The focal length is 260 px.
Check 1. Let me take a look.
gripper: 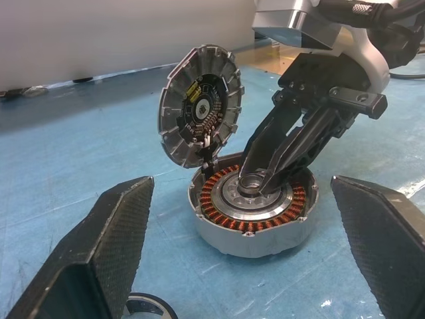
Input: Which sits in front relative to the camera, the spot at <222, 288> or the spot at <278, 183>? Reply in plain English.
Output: Looking at the spot at <222, 288> and the spot at <278, 183>, the camera sits closer to the spot at <222, 288>.
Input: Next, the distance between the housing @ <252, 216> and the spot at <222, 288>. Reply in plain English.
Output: The 3D distance between the housing @ <252, 216> and the spot at <222, 288> comes to 5 cm.
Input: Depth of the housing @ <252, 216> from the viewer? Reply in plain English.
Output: The housing @ <252, 216> appears at a camera distance of 17 cm.
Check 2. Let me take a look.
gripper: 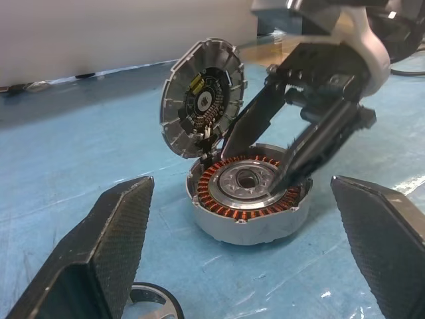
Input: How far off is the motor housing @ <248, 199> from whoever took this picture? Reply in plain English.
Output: Seen from the camera, the motor housing @ <248, 199> lies at a depth of 18 cm.
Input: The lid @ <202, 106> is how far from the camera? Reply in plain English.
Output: Looking through the camera, the lid @ <202, 106> is about 20 cm away.
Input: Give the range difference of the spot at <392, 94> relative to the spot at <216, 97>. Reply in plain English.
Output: The additional distance from the camera to the spot at <392, 94>, beyond the spot at <216, 97>, is 14 cm.
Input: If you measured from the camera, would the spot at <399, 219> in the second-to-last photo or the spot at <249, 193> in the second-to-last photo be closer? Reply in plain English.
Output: The spot at <399, 219> in the second-to-last photo and the spot at <249, 193> in the second-to-last photo differ in depth, and the closer of them is the spot at <399, 219> in the second-to-last photo.
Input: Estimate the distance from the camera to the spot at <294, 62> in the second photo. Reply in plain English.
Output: The distance between the camera and the spot at <294, 62> in the second photo comes out to 19 cm.
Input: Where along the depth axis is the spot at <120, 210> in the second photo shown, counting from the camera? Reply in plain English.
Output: The spot at <120, 210> in the second photo shown lies at roughly 8 cm from the camera.
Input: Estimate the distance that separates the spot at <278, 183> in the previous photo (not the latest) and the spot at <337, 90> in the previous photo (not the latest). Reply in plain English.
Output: The straight-line distance between the spot at <278, 183> in the previous photo (not the latest) and the spot at <337, 90> in the previous photo (not the latest) is 7 cm.
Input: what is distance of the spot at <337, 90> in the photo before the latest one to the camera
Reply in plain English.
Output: Looking through the camera, the spot at <337, 90> in the photo before the latest one is about 17 cm away.
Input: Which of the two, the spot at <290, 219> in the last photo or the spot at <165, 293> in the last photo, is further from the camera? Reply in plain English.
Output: Between the spot at <290, 219> in the last photo and the spot at <165, 293> in the last photo, the one lying at greater depth is the spot at <290, 219> in the last photo.
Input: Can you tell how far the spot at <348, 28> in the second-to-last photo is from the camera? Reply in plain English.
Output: Along the camera's viewing axis, the spot at <348, 28> in the second-to-last photo is 16 cm out.
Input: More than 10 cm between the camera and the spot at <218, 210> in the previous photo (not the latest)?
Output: Yes.
